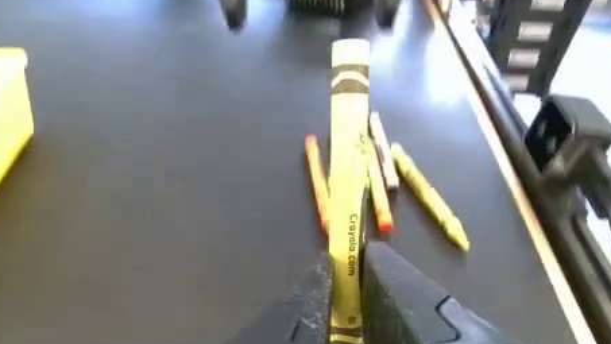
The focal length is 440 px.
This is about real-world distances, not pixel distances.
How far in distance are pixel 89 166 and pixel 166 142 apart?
56mm

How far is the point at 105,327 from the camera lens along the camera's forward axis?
20.9 cm

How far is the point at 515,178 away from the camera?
12.15 inches

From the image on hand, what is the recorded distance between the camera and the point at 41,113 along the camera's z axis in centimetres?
34.5

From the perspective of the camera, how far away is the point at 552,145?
0.928 feet

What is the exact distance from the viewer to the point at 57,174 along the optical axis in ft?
0.956

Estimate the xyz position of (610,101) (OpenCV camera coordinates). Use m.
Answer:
(1.343, -0.308, 1.979)

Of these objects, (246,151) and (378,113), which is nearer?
(246,151)

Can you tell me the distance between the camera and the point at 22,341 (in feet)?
0.658

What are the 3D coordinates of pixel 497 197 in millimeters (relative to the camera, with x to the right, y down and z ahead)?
(127, 17, 294)

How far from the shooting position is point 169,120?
1.131 ft

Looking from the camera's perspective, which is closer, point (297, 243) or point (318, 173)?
point (297, 243)

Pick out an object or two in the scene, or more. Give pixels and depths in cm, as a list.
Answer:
- yellow crayon (344, 209): 9.8 cm

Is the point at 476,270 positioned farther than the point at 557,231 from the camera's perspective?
No

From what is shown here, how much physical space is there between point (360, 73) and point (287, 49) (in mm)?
363

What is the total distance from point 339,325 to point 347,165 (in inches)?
1.36

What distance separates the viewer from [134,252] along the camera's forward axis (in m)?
0.245

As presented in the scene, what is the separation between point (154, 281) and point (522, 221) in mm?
225
